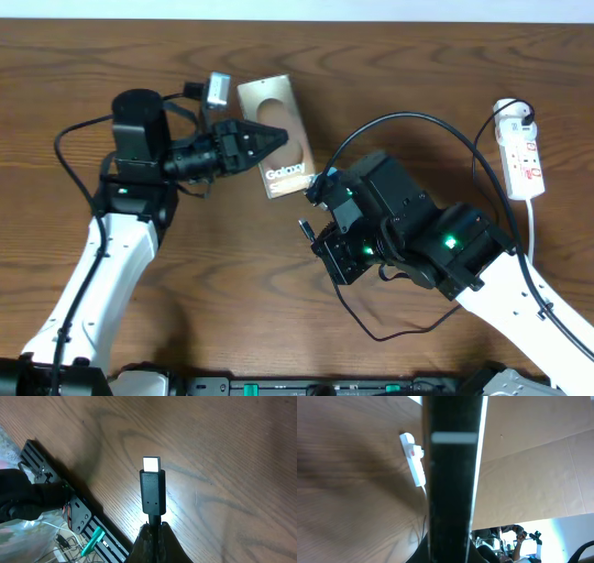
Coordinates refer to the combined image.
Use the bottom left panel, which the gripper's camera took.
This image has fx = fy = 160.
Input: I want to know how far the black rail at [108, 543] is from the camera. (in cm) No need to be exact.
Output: 35 cm
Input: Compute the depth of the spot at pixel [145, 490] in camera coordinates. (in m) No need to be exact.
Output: 0.09 m
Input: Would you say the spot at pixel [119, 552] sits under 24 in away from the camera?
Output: Yes
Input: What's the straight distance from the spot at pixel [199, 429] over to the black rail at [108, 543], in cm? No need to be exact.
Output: 29 cm
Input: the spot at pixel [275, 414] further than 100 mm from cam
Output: Yes
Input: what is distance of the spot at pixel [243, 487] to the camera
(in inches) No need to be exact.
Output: 10 in
